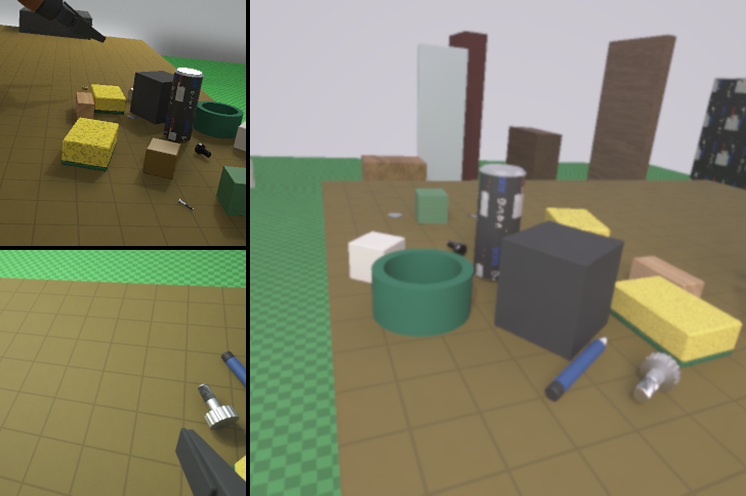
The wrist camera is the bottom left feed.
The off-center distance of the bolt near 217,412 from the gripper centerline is 0.134 m to the right.
